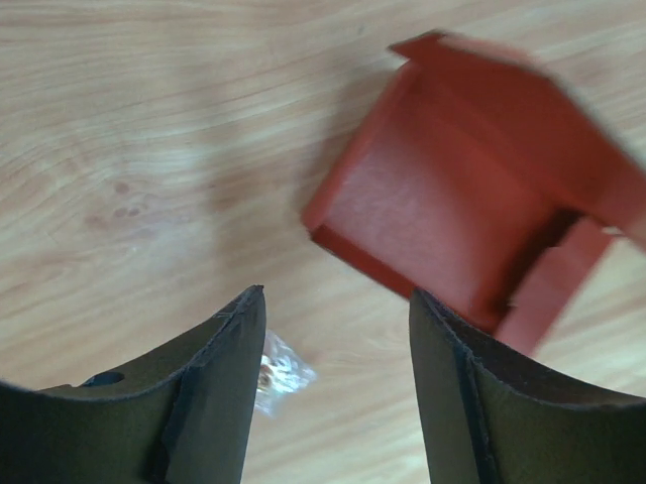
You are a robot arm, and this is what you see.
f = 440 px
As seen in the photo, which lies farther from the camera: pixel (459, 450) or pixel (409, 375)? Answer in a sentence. Pixel (409, 375) is farther.
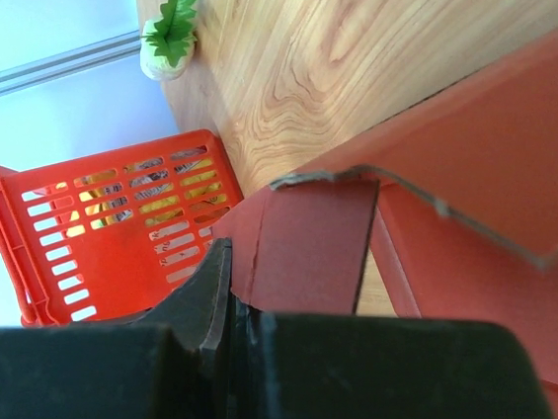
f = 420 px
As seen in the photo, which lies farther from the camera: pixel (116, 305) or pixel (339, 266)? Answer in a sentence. Pixel (116, 305) is farther.
